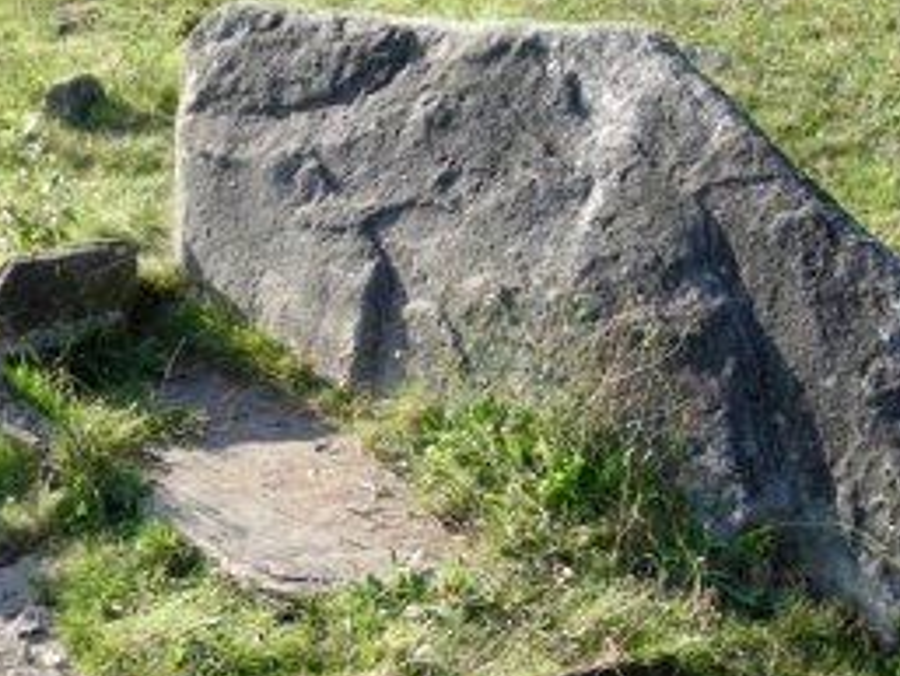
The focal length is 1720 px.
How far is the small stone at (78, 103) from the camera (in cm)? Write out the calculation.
Edges: (42, 100), (106, 100)
Real size: about 33.0 cm
Size in pixels = 106 - 42 = 64 px
Distance from the camera = focal length * real size / size in pixels = 1720 * 33.0 / 64 = 886.9 cm
